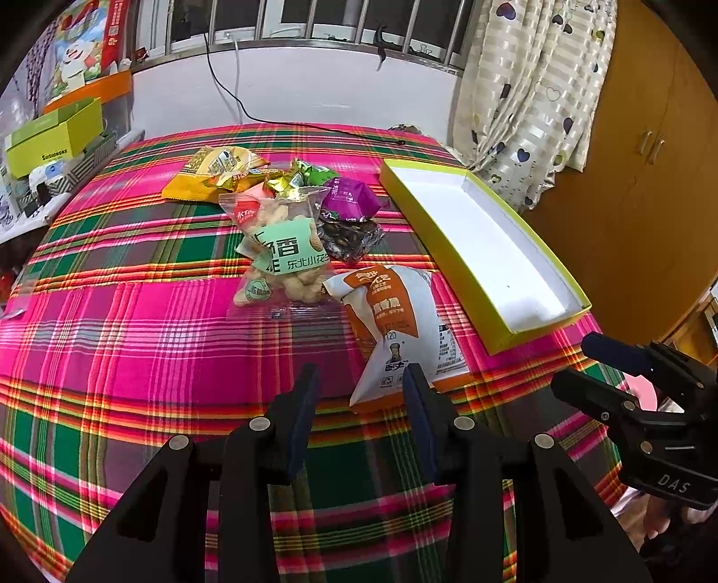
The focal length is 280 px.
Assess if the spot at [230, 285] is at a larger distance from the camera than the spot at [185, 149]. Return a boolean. false
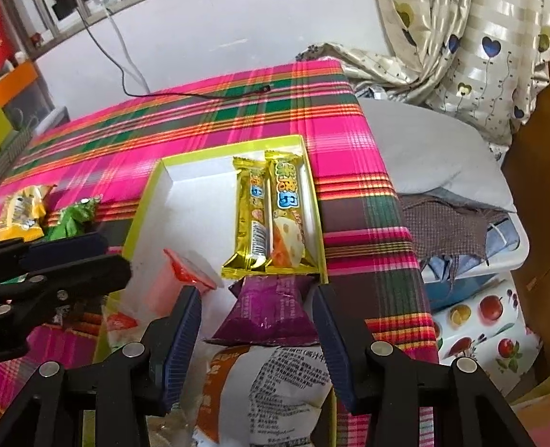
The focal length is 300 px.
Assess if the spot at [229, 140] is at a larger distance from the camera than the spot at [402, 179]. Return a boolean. false
